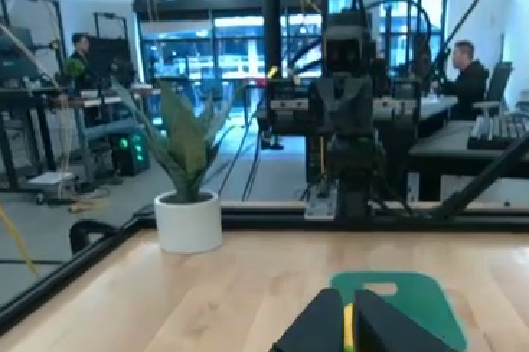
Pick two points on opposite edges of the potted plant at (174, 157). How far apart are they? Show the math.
Actual size ≈ 22.2 cm
Opposite edges: (171, 251), (177, 93)
Size in pixels = √((177 − 171)² + (251 − 93)²) = 158 px
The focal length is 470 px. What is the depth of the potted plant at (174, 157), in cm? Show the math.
Depth = focal length × actual size ÷ size in pixels = 470 × 22.2 ÷ 158 = 66.0 cm
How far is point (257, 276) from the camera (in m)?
0.60
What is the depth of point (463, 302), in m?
0.52
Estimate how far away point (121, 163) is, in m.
4.66
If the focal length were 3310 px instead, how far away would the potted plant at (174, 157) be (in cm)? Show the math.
Depth = focal length × actual size ÷ size in pixels = 3310 × 22.2 ÷ 158 = 465.1 cm
